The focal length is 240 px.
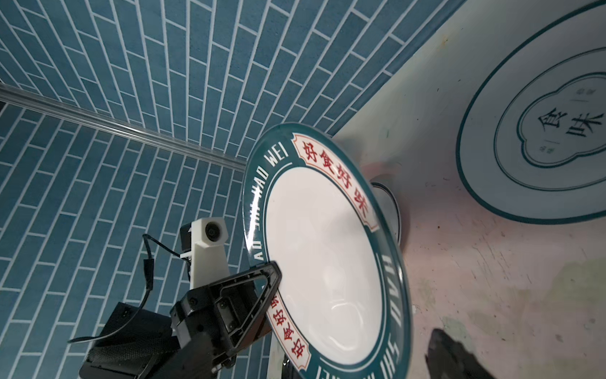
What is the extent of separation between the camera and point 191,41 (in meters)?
0.521

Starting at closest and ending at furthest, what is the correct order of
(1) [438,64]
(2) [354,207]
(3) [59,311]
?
1. (2) [354,207]
2. (1) [438,64]
3. (3) [59,311]

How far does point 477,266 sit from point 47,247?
95.0 centimetres

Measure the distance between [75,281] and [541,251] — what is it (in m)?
0.949

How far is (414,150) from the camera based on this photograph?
1.261 feet

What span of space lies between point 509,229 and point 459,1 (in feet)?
1.171

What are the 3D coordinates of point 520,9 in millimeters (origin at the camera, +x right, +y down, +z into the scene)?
(255, -198, 286)

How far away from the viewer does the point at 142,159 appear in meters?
0.824

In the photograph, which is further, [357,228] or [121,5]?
[121,5]

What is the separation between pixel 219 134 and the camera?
80.8 centimetres

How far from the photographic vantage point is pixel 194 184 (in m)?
0.864

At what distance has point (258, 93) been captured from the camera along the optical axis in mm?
624

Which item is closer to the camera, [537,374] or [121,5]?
[537,374]

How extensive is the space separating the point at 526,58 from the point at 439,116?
11.3cm

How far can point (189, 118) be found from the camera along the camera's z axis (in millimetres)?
750

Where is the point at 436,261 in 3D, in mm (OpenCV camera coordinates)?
(169, 86, 296)

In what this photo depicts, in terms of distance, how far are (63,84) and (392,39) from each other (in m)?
0.828

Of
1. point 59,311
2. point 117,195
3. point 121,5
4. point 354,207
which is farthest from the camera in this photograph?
point 117,195

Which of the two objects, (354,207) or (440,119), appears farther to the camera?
(440,119)

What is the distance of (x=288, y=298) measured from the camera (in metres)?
0.204

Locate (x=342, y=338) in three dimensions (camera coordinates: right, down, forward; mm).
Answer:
(26, 91, 153)

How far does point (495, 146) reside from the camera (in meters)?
0.263

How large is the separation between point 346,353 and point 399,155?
13.15 inches
